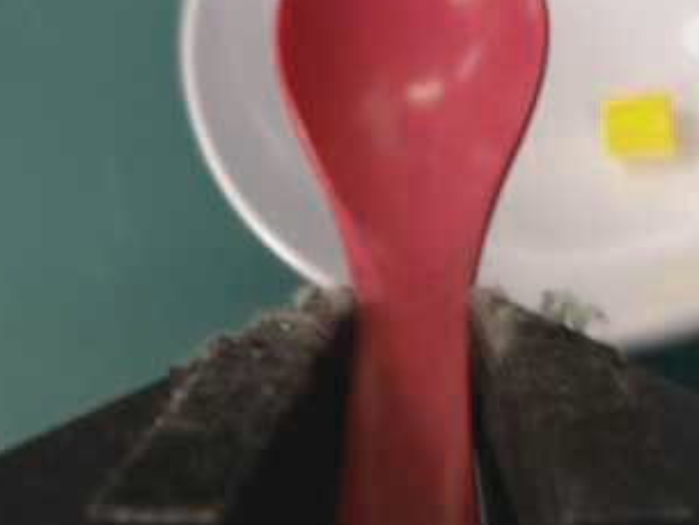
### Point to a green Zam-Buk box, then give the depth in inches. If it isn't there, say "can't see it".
can't see it

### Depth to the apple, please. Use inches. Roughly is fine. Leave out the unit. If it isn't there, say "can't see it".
can't see it

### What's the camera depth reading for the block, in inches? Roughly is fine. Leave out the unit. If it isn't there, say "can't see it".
13

